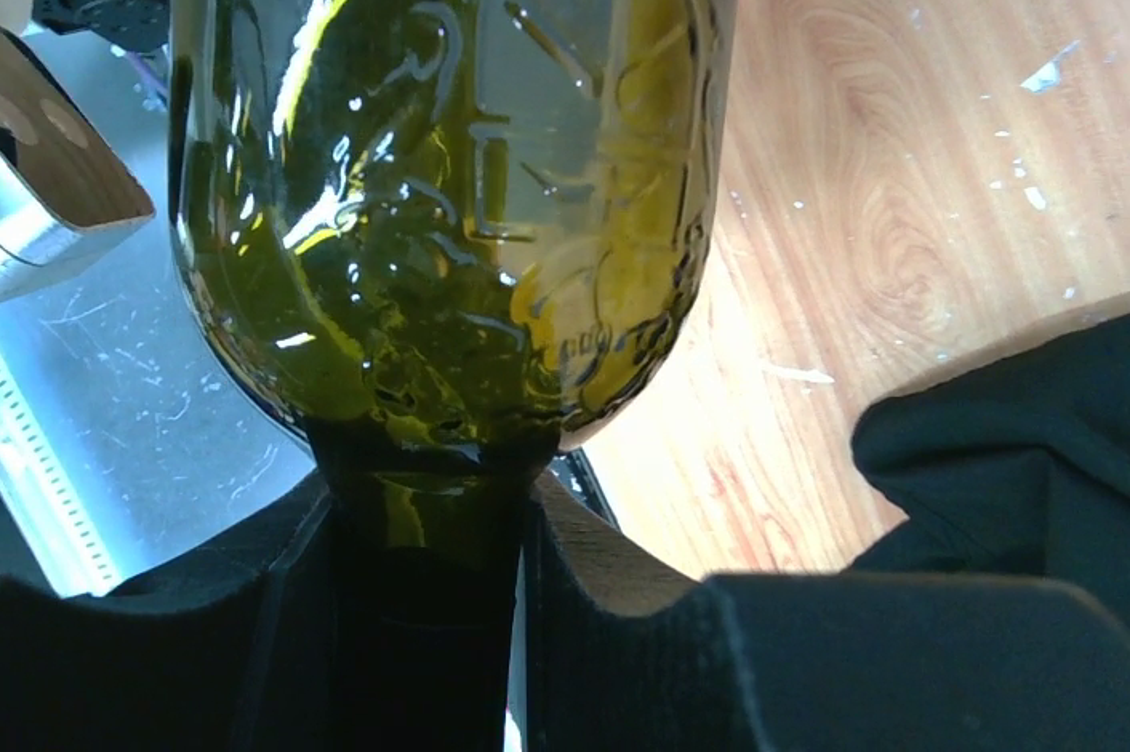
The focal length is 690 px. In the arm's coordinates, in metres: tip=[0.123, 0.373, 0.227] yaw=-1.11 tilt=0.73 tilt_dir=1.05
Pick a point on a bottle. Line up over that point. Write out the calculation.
Bottle: pixel (444, 143)
Spot straight below the gripper: (648, 298)
Offset right in the image ≈ 0.029 m (measured parallel to the ground, though from here the point appears left of the landing spot)
Offset up in the image ≈ 0.063 m
Image right, in the arm's axes = (cos(yaw), sin(yaw)) = (cos(-1.11), sin(-1.11)) = (0.445, -0.896)
Image up, in the arm's axes = (-sin(yaw), cos(yaw)) = (0.896, 0.445)
Move = offset right × image right + offset up × image up = 0.029 × (0.445, -0.896) + 0.063 × (0.896, 0.445) = (0.069, 0.002) m
Target = tip + move = (0.123, 0.373) + (0.069, 0.002) = (0.192, 0.375) m
Length of the move = √(0.069² + 0.002²) = 0.069 m
Lined up before the move (within 0.02 m)? 0.069 ≥ 0.02, so no
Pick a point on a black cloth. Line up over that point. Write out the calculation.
Black cloth: pixel (1005, 455)
Spot straight below the gripper: (648, 298)
Offset right in the image ≈ 0.142 m
Offset up in the image ≈ -0.042 m
Image right, in the arm's axes = (cos(yaw), sin(yaw)) = (cos(-1.11), sin(-1.11)) = (0.445, -0.896)
Image up, in the arm's axes = (-sin(yaw), cos(yaw)) = (0.896, 0.445)
Move = offset right × image right + offset up × image up = 0.142 × (0.445, -0.896) + (-0.042) × (0.896, 0.445) = (0.026, -0.146) m
Target = tip + move = (0.123, 0.373) + (0.026, -0.146) = (0.149, 0.227) m
Length of the move = √(0.026² + (-0.146)²) = 0.148 m
Lined up before the move (within 0.02 m)? 0.148 ≥ 0.02, so no
